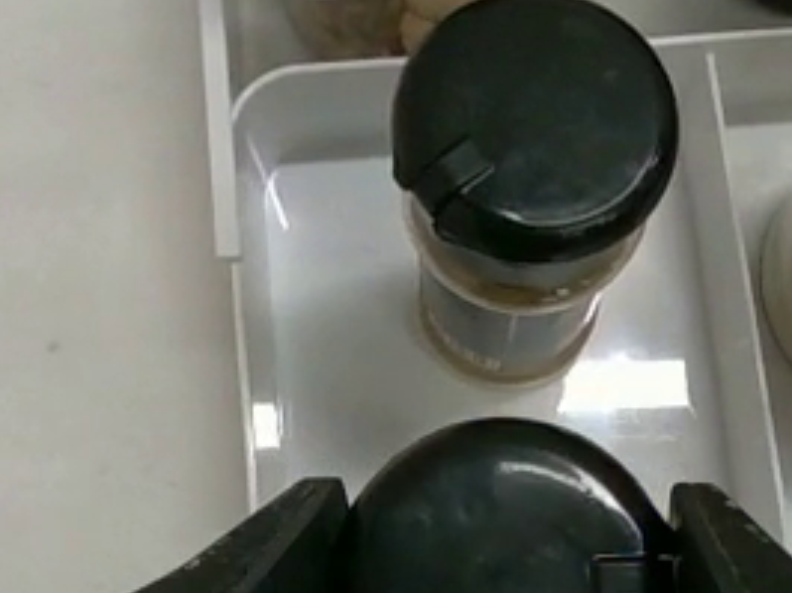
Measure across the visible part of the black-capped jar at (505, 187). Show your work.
Real size ≈ 3.7 cm
Edge pixels: (400, 187), (665, 187)
Size in the image = 665 - 400 = 265 px
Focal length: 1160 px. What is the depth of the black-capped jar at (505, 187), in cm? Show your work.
Depth = focal length × real size / size in the image = 1160 × 3.7 / 265 = 16.2 cm
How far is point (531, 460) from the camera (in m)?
0.139
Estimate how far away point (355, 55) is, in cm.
26.6
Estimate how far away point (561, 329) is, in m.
0.216
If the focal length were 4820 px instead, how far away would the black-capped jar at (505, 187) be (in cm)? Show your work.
Depth = focal length × real size / size in the image = 4820 × 3.7 / 265 = 67.3 cm
